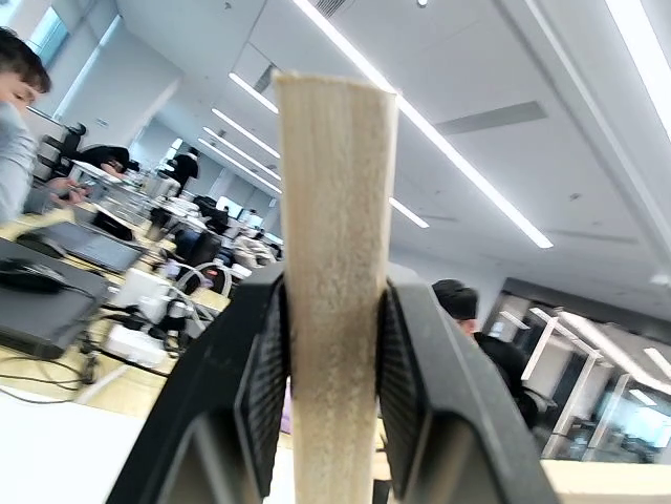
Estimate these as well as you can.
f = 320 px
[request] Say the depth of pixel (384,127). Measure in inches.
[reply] That's 2.5 in.
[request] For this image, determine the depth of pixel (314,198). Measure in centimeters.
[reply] Roughly 6.6 cm from the viewpoint.
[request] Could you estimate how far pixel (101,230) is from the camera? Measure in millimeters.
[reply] Roughly 1107 mm.
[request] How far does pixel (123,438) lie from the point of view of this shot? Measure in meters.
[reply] 0.361 m or so.
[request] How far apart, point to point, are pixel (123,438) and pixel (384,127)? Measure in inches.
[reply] About 17.7 in.
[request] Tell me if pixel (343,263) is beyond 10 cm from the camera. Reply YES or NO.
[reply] NO.
